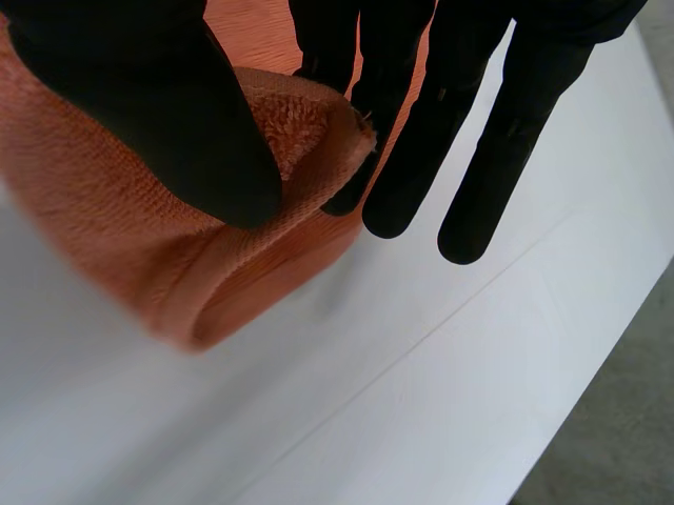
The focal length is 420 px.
Out of pixel x=559, y=133 and pixel x=636, y=127, closest to the camera is pixel x=559, y=133.
Looking through the camera, pixel x=96, y=405 is about 6.8 inches away.
From pixel x=636, y=127 to pixel x=559, y=133 it is 7.4 inches.
The real-world distance between pixel x=56, y=429 and pixel x=501, y=418 is approximately 11.6 inches.
Pixel x=215, y=420 has a depth from the camera of 7.9 inches.
Depth-wise, of pixel x=501, y=418 and pixel x=56, y=429, the nearer is pixel x=56, y=429.
From the viewpoint of this photo, pixel x=476, y=472 is 11.9 inches away.
The actual distance between pixel x=215, y=420 and pixel x=476, y=472 is close to 8.2 inches.
